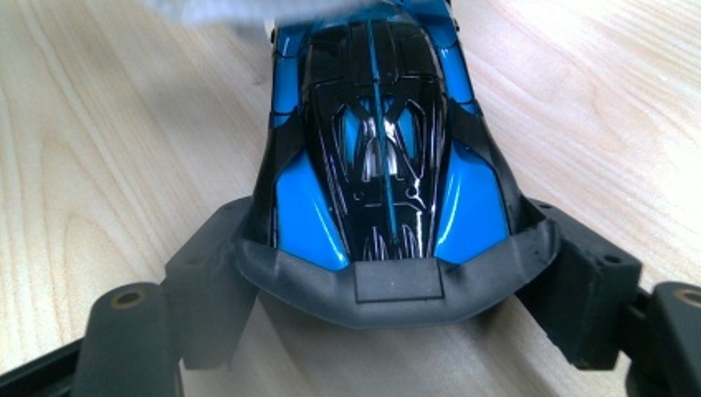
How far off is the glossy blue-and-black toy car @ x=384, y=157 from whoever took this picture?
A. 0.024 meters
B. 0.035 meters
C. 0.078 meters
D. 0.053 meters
C.
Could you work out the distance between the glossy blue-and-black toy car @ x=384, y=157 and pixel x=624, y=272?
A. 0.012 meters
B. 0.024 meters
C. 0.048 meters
C.
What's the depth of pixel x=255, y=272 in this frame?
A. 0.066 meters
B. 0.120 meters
A.
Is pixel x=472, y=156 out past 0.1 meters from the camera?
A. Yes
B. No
B.
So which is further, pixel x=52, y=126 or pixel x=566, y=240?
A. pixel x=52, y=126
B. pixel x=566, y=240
A.
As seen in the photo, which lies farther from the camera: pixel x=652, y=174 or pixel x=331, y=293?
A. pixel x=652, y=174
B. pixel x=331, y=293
A.
